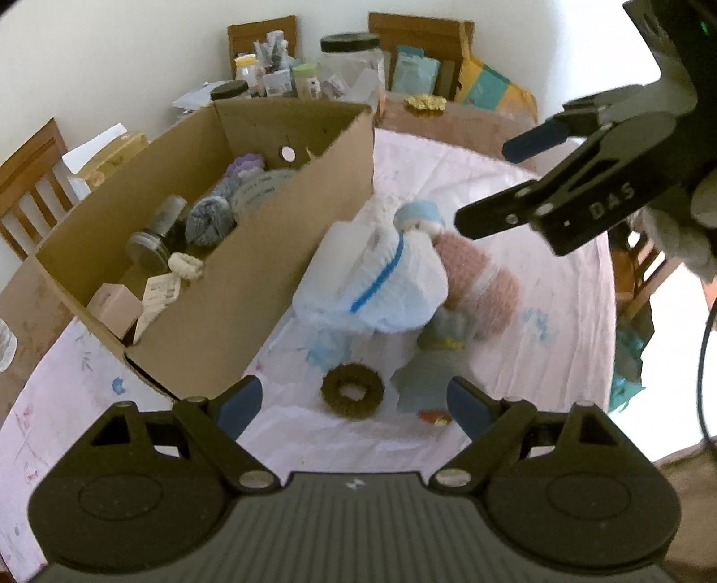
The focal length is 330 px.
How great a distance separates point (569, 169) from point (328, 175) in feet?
0.573

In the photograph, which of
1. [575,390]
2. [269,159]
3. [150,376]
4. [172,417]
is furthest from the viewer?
[269,159]

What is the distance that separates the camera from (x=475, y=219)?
0.488 feet

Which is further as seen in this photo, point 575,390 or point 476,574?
point 575,390

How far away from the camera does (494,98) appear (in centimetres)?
81.1

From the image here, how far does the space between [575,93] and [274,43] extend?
93.4cm

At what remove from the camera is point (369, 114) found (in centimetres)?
26.7

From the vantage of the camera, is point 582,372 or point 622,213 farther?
point 582,372

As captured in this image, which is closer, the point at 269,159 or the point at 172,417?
the point at 172,417

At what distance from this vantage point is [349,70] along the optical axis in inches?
15.50

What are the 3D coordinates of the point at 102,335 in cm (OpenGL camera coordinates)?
(-13.2, -1.8, -13.8)

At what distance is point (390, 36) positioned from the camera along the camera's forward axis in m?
0.852

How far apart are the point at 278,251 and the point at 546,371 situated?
0.213 metres

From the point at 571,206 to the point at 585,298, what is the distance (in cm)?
20.9

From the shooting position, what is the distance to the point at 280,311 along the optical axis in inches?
9.99

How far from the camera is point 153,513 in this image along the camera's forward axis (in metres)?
0.041

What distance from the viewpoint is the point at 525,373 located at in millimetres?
219

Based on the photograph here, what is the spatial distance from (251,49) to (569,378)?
5.139ft

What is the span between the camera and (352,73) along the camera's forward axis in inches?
15.73

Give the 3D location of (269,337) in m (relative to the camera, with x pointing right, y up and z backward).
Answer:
(-0.065, -0.028, -0.250)

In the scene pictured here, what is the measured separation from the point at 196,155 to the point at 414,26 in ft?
3.022

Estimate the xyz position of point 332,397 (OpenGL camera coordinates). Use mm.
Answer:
(-14, -62, -212)

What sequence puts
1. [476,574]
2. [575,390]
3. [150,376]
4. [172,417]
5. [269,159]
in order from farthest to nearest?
[269,159] → [575,390] → [150,376] → [172,417] → [476,574]
